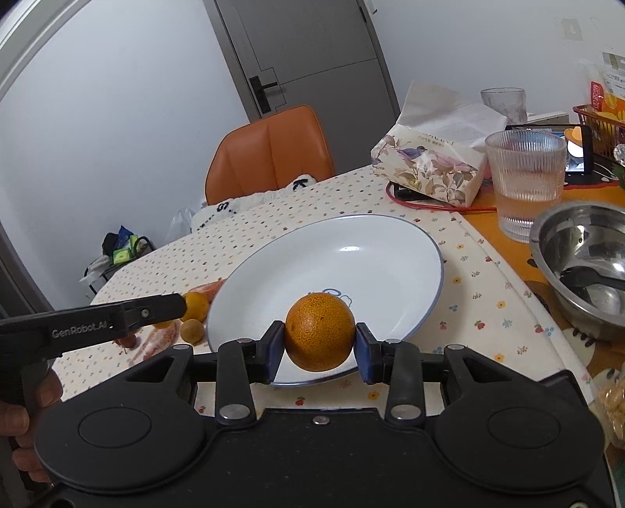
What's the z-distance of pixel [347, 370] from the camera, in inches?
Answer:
about 6.3 inches
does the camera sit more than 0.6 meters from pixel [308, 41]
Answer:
yep
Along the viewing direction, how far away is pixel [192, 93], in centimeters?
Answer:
about 142.6 centimeters
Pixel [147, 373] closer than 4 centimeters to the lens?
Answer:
nope
